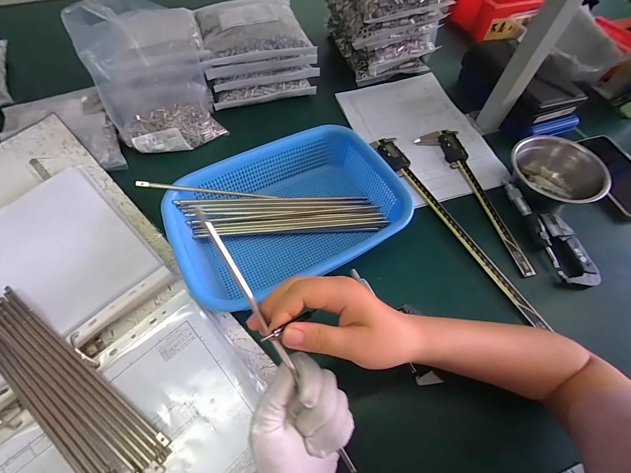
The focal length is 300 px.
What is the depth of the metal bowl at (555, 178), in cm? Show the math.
Endpoints: (512, 176), (611, 176)
Physical span ≈ 15.0 cm
Span in pixels = 611 - 512 = 99 px
Depth = focal length · physical span / span in pixels = 300 · 15.0 / 99 = 45.5 cm
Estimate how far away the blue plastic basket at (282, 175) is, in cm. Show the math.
Endpoints: (178, 265), (392, 169)
Physical span ≈ 33.2 cm
Span in pixels = √((392 - 178)² + (265 - 169)²) = 235 px
Depth = focal length · physical span / span in pixels = 300 · 33.2 / 235 = 42.4 cm
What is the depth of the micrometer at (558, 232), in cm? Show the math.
Endpoints: (508, 178), (581, 286)
Physical span ≈ 19.1 cm
Span in pixels = √((581 - 508)² + (286 - 178)²) = 130 px
Depth = focal length · physical span / span in pixels = 300 · 19.1 / 130 = 44.1 cm
